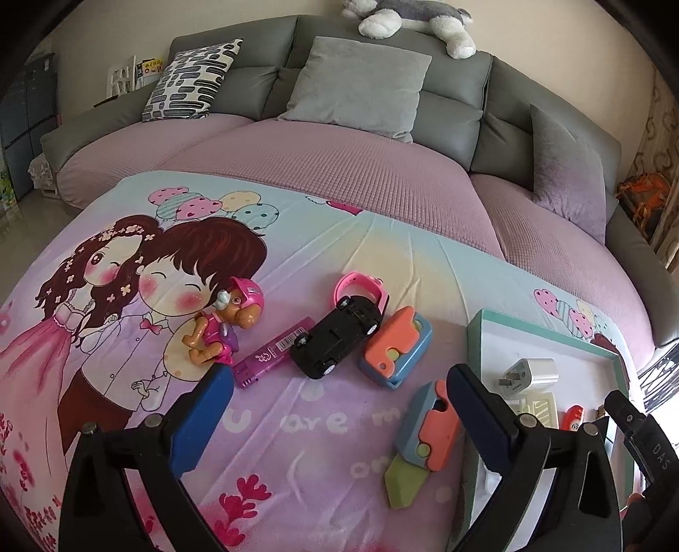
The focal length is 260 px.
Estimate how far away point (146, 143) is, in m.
0.530
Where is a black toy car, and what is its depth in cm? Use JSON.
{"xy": [317, 351], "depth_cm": 18.1}
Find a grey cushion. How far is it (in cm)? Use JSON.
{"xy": [350, 83], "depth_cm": 57.9}
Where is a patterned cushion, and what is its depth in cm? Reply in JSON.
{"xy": [185, 92], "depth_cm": 61.8}
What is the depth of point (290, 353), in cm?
18.6
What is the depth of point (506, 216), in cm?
50.4
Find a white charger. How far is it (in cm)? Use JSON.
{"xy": [529, 374], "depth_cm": 16.5}
